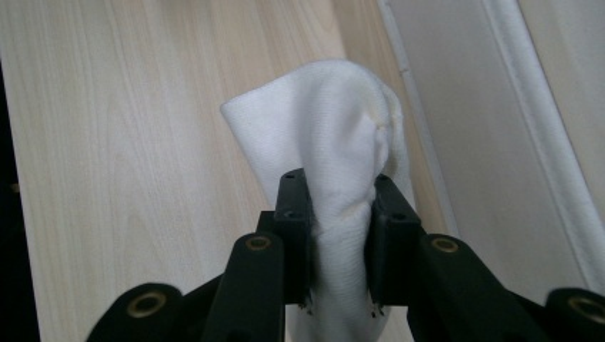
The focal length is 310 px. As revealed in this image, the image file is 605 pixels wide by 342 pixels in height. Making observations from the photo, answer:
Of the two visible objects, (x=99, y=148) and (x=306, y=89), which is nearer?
(x=306, y=89)

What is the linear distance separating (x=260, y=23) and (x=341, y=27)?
6.2 cm

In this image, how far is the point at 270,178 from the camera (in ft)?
0.349

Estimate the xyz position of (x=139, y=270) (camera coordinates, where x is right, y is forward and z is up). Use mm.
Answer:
(-106, 201, -65)

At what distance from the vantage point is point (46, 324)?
19.4 cm

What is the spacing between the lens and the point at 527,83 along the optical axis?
0.405 feet

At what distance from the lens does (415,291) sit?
71 mm

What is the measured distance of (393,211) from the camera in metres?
0.077

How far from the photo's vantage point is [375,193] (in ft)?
0.285

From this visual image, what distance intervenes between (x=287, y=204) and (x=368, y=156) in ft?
0.086

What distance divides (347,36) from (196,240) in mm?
184

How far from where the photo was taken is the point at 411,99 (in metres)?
0.224

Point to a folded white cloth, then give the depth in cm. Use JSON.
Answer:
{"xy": [331, 128], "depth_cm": 8.5}

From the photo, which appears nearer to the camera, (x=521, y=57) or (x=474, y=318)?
(x=474, y=318)

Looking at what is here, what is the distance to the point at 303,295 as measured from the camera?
0.262ft

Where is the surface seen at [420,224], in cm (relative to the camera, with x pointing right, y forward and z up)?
(2.8, 7.3, -1.3)

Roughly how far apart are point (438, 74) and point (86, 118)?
238 mm

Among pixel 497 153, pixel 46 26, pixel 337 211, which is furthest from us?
pixel 46 26
